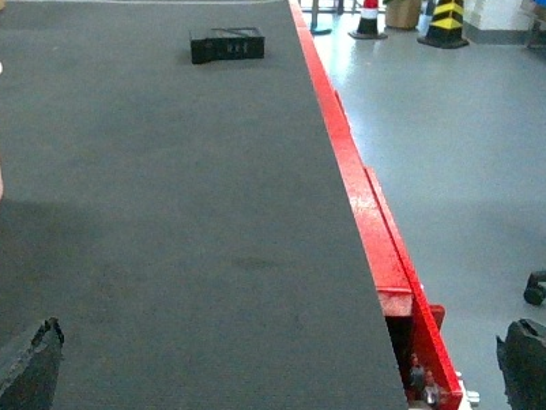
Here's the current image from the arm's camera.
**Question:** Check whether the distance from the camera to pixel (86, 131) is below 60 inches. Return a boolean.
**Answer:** True

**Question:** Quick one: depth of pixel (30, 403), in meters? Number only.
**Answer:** 0.087

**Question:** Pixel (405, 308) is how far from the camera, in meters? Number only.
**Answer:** 0.450

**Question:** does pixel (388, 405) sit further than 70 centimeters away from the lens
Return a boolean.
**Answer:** False

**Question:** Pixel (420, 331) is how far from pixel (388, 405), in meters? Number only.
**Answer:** 0.093

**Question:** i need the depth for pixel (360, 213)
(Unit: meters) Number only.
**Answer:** 0.552

